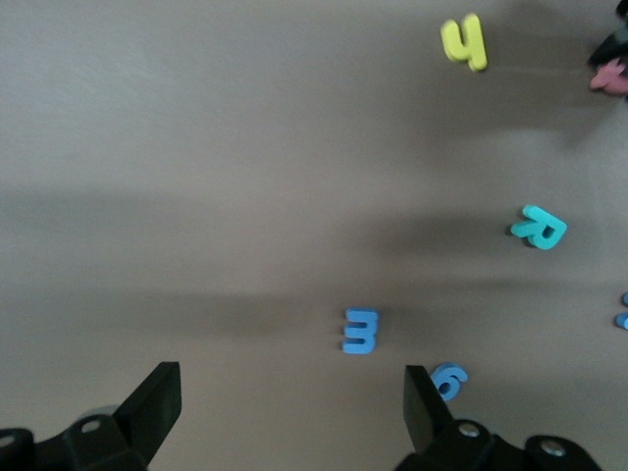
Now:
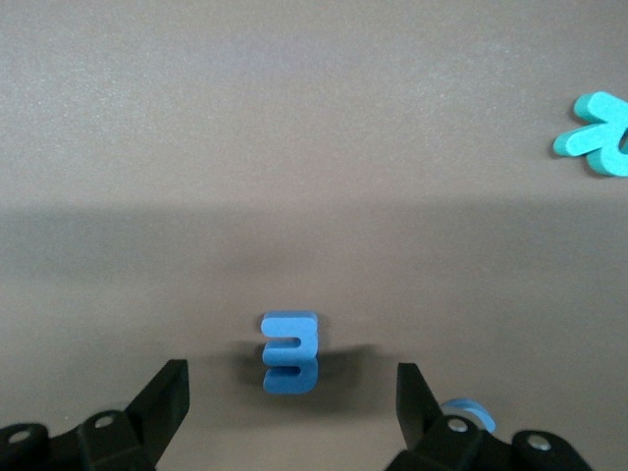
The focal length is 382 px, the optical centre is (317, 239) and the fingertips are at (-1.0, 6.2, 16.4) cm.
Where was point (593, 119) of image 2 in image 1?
[530, 218]
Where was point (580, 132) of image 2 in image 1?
[524, 226]
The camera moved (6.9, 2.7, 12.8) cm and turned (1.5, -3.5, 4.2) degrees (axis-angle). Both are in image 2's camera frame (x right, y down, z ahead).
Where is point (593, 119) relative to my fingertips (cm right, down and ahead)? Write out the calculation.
Match in image 1: (530, 218)
Lens distortion: small
Without the rotation = (530, 218) rotated by (-1.5, 3.5, -4.2) degrees = (559, 210)
Parallax in y = 210 - 119 = 91 px
Pixels from centre = 210 - 239 = -29 px
Depth = (focal length * move down - pixels from centre * move ahead) / parallax = (382 * 2.7 - (-29) * 12.8) / 91 = (1031.4 - (-371.2)) / 91 = 1402.6 / 91 = 15.4 cm
Right of the camera ≈ 11.3 cm
Down from the camera ≈ -4.9 cm
Offset = (right, down, depth) - fingertips = (11.3, -4.9, 15.4) - (-1.0, 6.2, 16.4) = (12.3, -11.1, -1.0) cm
Would closing now pinch that exact spot? no
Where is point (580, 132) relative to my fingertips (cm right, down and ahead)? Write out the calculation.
Match in image 1: (524, 226)
Lens distortion: small
Without the rotation = (524, 226) rotated by (-1.5, 3.5, -4.2) degrees = (554, 219)
Parallax in y = 219 - 132 = 87 px
Pixels from centre = 219 - 239 = -20 px
Depth = (focal length * move down - pixels from centre * move ahead) / parallax = (382 * 2.7 - (-20) * 12.8) / 87 = (1031.4 - (-256)) / 87 = 1287.4 / 87 = 14.8 cm
Right of the camera = (x - centre x) * depth / focal length = (580 - 317) * 14.8 / 382 = 10.2 cm
Down from the camera = (y - centre y) * depth / focal length = (132 - 239) * 14.8 / 382 = -4.1 cm
Offset = (right, down, depth) - fingertips = (10.2, -4.1, 14.8) - (-1.0, 6.2, 16.4) = (11.2, -10.3, -1.6) cm
Would closing now pinch that exact spot? no
